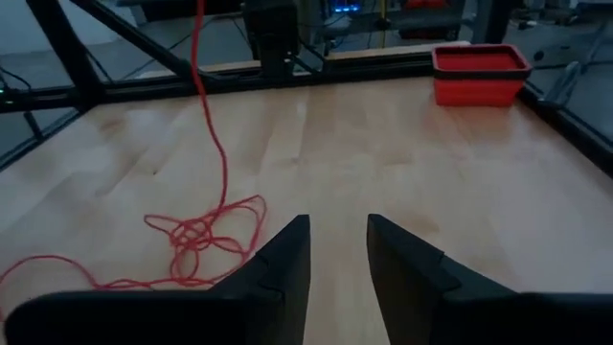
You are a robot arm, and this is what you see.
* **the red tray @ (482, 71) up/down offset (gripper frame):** Up 4.0 centimetres.
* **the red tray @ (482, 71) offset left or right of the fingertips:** Right 20.6 centimetres.
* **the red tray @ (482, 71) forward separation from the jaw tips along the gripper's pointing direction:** 31.1 centimetres.
